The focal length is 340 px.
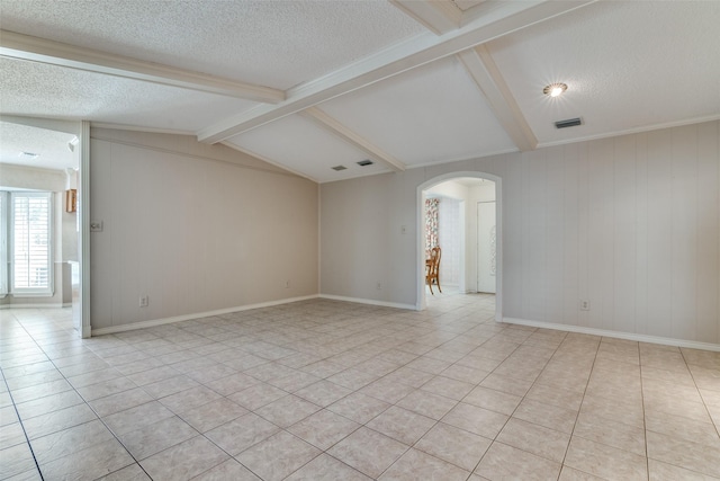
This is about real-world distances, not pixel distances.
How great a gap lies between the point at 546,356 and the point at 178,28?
4.31 meters

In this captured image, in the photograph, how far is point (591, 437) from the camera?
202 centimetres

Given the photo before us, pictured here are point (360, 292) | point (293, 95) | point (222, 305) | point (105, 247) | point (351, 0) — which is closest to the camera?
point (351, 0)

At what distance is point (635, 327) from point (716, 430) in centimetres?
220

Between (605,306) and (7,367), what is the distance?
642 centimetres

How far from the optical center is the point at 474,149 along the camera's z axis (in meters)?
4.90

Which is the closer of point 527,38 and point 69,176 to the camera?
point 527,38

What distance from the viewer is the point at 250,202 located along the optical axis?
5898 mm

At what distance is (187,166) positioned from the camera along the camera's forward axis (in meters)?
5.09

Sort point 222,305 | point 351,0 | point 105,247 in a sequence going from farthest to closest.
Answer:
point 222,305 → point 105,247 → point 351,0

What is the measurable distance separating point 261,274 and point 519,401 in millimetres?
4671

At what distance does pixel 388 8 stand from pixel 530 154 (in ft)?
10.5

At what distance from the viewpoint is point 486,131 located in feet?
14.1

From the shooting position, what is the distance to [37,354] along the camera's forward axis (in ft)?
11.6

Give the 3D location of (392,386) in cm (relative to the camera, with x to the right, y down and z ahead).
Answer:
(26, 118, 272)

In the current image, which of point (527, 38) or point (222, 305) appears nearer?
point (527, 38)

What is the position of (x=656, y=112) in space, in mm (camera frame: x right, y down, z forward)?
(3120, -1350, 3564)

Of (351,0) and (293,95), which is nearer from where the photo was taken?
(351,0)

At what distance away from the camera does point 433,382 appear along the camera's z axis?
9.20 feet

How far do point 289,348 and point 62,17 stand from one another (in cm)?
327

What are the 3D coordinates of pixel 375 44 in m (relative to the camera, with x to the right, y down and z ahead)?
(0.13, -1.62, 2.80)

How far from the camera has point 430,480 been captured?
1.65 metres

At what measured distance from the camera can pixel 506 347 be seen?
3717 millimetres
